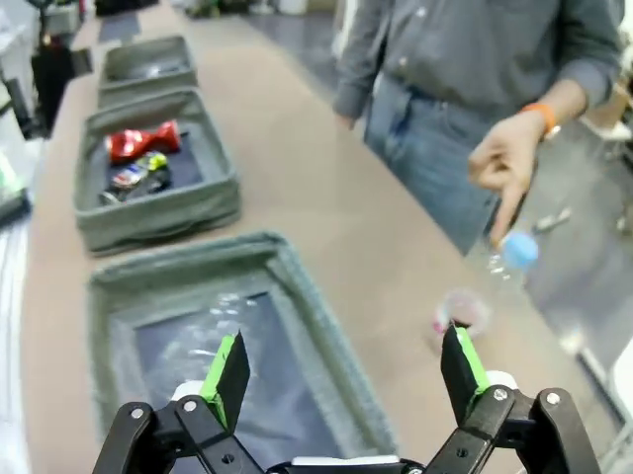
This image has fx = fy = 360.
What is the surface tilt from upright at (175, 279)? approx. 4 deg
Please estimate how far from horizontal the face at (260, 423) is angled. approx. 1 deg
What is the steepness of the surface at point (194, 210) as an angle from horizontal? approx. 80 deg
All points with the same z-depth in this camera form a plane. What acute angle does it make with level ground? approx. 43 deg
